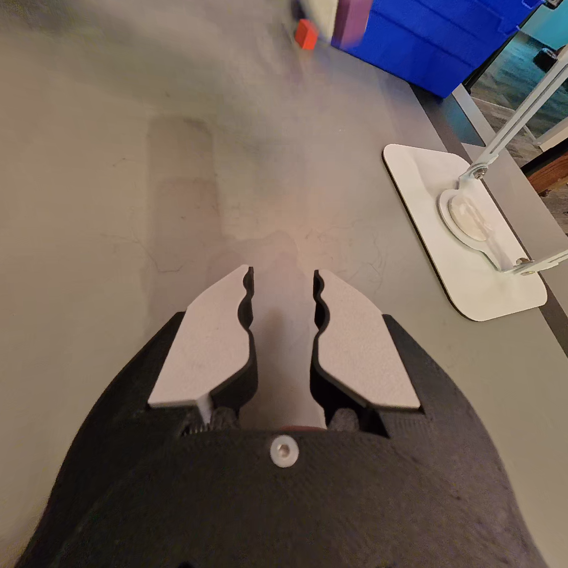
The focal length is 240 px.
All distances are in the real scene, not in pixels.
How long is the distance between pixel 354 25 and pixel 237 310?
0.705 ft

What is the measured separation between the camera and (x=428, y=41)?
34.1 cm

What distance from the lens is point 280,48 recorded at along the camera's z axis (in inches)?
11.81

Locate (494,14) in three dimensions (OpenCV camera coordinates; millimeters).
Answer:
(276, -353, 312)

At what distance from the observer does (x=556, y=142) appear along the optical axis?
2848mm

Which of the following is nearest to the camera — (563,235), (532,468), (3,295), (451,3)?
(3,295)

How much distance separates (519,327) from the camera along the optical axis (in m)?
0.247

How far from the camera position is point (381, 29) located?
0.331 meters

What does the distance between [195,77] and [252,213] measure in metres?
0.158

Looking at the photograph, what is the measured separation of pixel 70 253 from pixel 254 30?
34.9 cm

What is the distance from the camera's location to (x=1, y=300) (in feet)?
0.392

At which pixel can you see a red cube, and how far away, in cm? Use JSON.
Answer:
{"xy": [306, 33], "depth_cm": 30.5}

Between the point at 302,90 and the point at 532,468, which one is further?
the point at 302,90

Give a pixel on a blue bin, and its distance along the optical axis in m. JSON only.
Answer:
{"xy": [430, 43], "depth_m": 0.343}

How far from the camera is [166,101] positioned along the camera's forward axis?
0.672 ft

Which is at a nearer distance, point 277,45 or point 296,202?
point 296,202

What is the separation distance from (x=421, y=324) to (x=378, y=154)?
0.671ft

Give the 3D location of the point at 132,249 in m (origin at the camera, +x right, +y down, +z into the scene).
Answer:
(-0.095, -0.021, 0.150)

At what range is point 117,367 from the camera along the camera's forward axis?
0.410 ft
